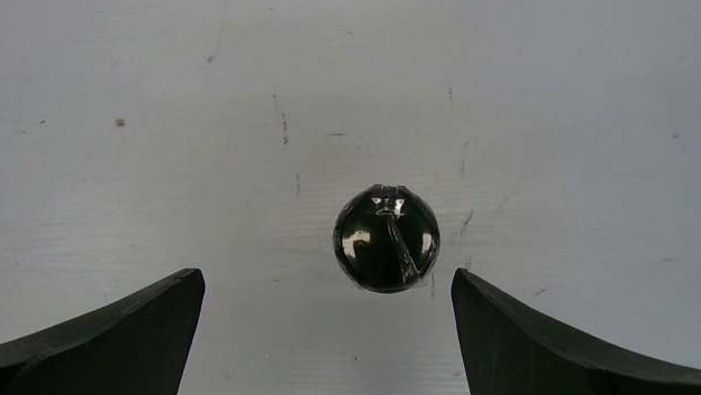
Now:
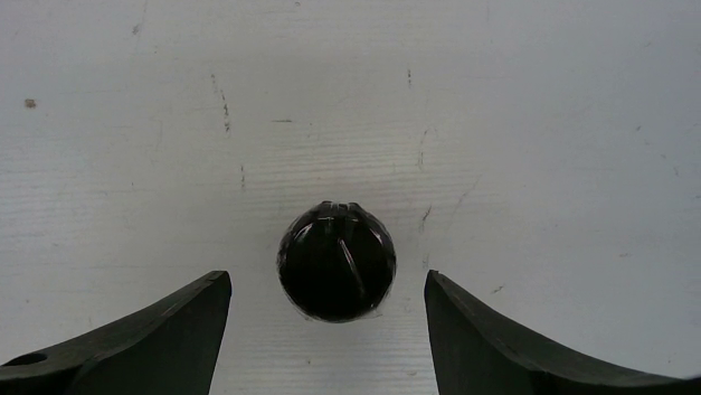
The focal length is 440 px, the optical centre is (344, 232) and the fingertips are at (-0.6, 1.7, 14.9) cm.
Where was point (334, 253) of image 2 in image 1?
[384, 229]
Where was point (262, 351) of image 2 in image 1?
[311, 347]
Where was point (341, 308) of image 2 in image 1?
[390, 279]
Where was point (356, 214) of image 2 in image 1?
[403, 194]
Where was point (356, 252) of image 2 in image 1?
[403, 228]
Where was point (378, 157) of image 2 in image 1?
[422, 166]
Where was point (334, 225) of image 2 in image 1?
[384, 204]
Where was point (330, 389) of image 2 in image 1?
[375, 387]
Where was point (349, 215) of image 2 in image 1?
[397, 195]
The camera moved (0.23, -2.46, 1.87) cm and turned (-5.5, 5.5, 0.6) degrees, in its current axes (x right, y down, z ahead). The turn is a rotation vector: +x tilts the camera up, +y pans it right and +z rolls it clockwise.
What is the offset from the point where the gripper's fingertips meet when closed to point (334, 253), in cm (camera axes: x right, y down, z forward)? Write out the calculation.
In image 1: (384, 229)
Lens distortion: small
Without the rotation = (384, 229) rotated by (5.5, -5.5, -0.6) degrees = (341, 186)
Parallax in y = 186 - 253 = -67 px
Pixels from centre = 186 - 232 = -46 px
Depth = (focal length * move down - pixels from centre * move ahead) / parallax = (440 * (-2.46) - (-46) * 1.87) / (-67) = (-1082.4 - (-86.02)) / (-67) = -996.38 / (-67) = 14.9 cm
Right of the camera = (x - centre x) * depth / focal length = (334 - 344) * 14.9 / 440 = -0.3 cm
Down from the camera = (y - centre y) * depth / focal length = (253 - 232) * 14.9 / 440 = 0.7 cm
Offset = (right, down, depth) - fingertips = (-0.3, 0.7, 14.9) - (-0.6, 1.7, 14.9) = (0.3, -1.0, 0.0) cm
If I closed now, would that point be between the fingertips? maybe
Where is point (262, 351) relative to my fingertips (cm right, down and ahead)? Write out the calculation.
In image 1: (311, 347)
Lens distortion: small
Without the rotation = (311, 347) rotated by (5.5, -5.5, -0.6) degrees = (270, 304)
Parallax in y = 304 - 351 = -47 px
Pixels from centre = 304 - 232 = 72 px
Depth = (focal length * move down - pixels from centre * move ahead) / parallax = (440 * (-2.46) - 72 * 1.87) / (-47) = (-1082.4 - 134.64) / (-47) = -1217.04 / (-47) = 25.9 cm
Right of the camera = (x - centre x) * depth / focal length = (262 - 344) * 25.9 / 440 = -4.8 cm
Down from the camera = (y - centre y) * depth / focal length = (351 - 232) * 25.9 / 440 = 7.0 cm
Offset = (right, down, depth) - fingertips = (-4.8, 7.0, 25.9) - (-0.6, 1.7, 14.9) = (-4.2, 5.3, 11.0) cm
If I closed now, would that point be between the fingertips? no
